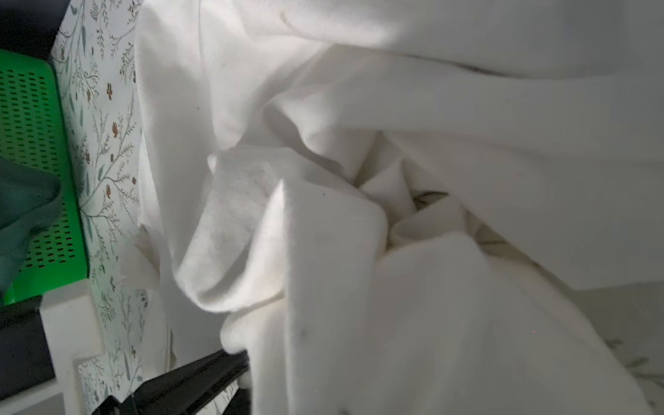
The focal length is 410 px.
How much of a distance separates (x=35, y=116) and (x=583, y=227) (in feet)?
1.999

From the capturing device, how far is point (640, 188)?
0.128 metres

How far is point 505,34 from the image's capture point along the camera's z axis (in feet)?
0.468

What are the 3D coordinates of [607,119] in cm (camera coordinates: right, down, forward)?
(8.4, -2.6, 12.7)

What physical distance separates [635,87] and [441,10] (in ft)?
0.226

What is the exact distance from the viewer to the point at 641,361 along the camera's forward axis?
0.137 metres

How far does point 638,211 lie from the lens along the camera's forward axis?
13.0cm

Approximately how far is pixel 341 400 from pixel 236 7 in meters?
0.188

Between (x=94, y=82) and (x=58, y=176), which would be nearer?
(x=94, y=82)

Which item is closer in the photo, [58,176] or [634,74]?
[634,74]

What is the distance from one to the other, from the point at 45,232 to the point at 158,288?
0.739 feet

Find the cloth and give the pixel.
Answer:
(417, 348)

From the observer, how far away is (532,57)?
0.138 meters

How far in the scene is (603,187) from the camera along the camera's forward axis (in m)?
0.134

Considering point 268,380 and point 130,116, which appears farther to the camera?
point 130,116

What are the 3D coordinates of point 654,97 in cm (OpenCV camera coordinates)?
(9.4, -3.1, 12.1)

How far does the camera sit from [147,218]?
384mm

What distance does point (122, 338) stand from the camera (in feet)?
1.582
